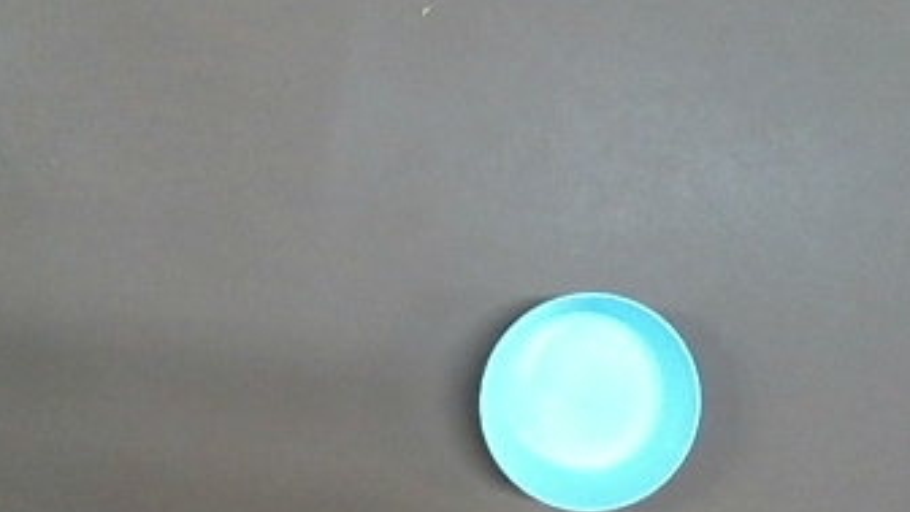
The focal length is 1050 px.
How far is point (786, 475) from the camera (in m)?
0.620
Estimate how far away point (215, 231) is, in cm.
60.5
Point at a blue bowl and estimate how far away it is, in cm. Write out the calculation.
Location: (594, 402)
Edge pixels: (478, 403), (702, 403)
Apparent span = 702 - 478 = 224 px
Physical span ~ 12.5 cm
Depth = focal length * physical span / apparent span = 1050 * 12.5 / 224 = 58.6 cm
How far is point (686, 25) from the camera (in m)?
0.588
